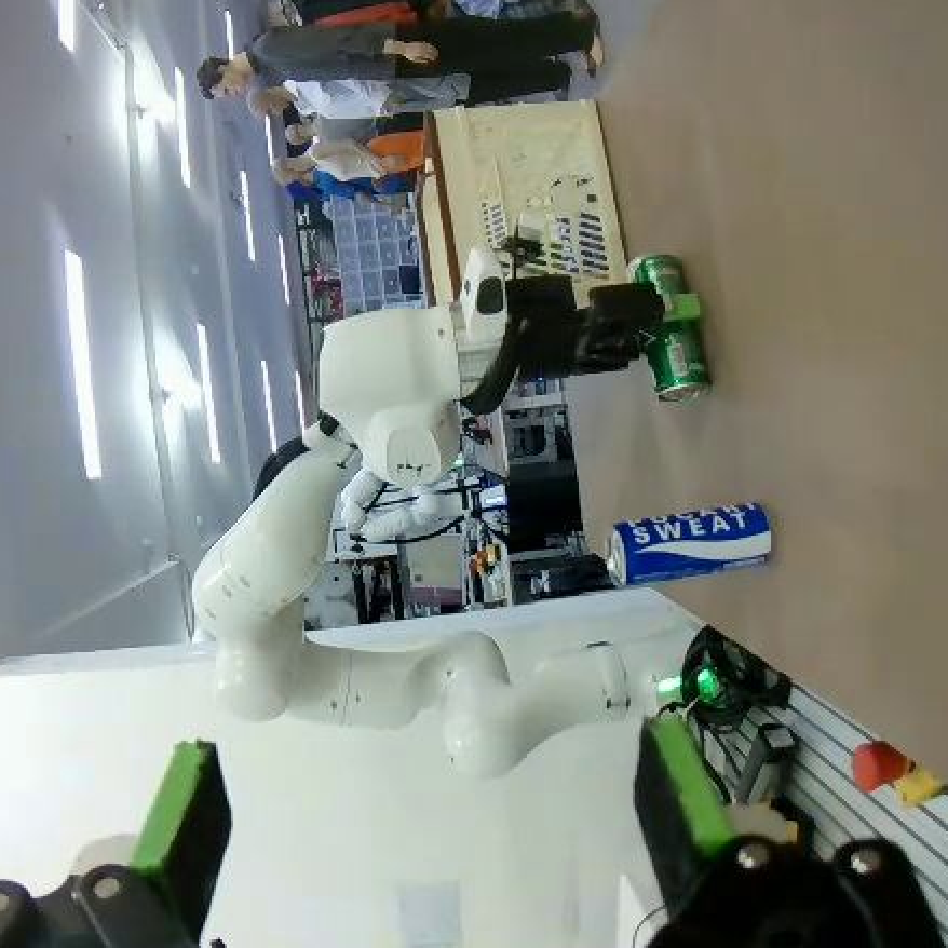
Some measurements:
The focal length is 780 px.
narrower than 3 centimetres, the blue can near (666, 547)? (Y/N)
N.
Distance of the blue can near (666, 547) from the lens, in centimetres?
About 55.8 centimetres.
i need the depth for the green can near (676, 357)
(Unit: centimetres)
About 63.5 centimetres.
